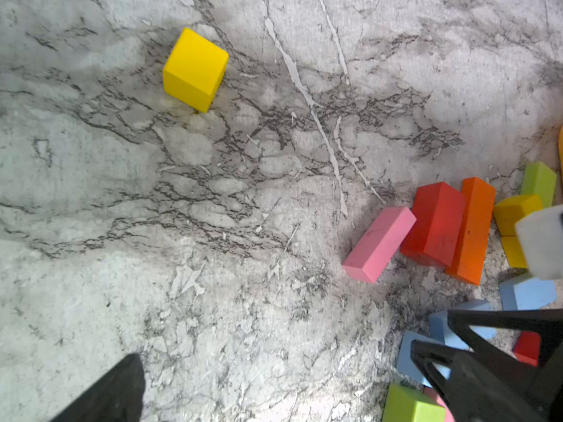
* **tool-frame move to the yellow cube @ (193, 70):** 6 centimeters left, 7 centimeters up and 13 centimeters forward.
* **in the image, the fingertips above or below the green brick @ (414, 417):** Above.
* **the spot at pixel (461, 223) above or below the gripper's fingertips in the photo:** Above.
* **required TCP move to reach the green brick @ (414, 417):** 8 centimeters right, 14 centimeters down and 6 centimeters forward.
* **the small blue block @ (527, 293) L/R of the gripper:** Right.
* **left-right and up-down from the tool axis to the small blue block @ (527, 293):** 22 centimeters right and 12 centimeters down.
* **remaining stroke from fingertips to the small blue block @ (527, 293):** 15 centimeters.
